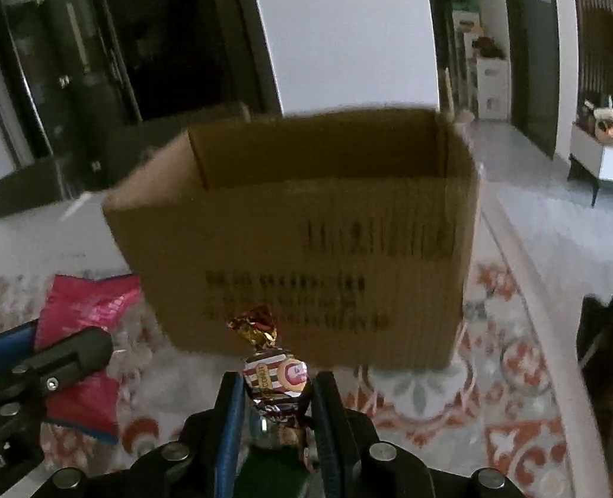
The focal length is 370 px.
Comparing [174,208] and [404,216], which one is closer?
[404,216]

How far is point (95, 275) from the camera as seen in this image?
1.436 ft

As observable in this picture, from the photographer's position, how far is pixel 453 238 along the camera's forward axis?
0.178 meters

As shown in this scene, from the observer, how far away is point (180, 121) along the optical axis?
2.325 ft

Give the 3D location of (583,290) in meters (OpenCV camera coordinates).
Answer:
(1.175, 0.140, 1.210)

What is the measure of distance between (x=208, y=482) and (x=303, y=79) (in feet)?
4.493

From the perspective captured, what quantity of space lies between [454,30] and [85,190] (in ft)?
11.871

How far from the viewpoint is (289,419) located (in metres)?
0.113

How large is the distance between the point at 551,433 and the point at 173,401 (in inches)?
11.29

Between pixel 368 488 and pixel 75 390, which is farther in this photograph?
pixel 75 390

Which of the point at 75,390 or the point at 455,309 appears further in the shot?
the point at 455,309

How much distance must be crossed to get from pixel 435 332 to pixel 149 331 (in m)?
0.264

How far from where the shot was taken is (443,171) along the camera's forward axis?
273mm

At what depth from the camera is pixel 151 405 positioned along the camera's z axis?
25.7cm

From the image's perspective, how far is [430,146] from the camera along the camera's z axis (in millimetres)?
290

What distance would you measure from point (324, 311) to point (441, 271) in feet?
0.260

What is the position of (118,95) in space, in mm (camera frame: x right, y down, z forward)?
(-861, -750, 1455)

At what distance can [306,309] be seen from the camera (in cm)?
23.2

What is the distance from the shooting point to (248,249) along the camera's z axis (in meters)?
0.210

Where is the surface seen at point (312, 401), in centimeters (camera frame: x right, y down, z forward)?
(0.2, 4.7, 10.6)

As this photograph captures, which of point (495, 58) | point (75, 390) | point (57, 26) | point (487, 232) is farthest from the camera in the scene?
point (495, 58)

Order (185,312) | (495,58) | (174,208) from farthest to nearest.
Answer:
(495,58) → (185,312) → (174,208)

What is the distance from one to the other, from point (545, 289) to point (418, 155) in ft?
0.566
